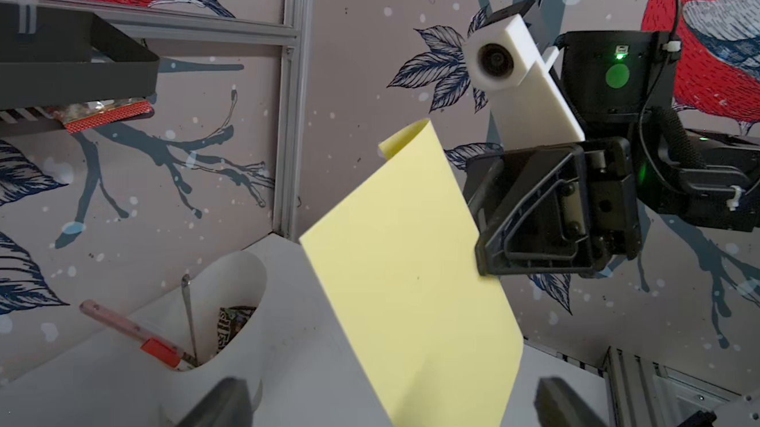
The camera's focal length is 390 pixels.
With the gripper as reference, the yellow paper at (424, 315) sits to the right.
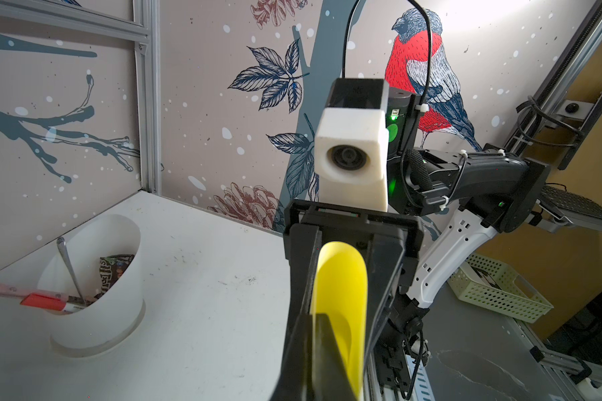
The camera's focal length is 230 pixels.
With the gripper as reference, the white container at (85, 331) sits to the left.
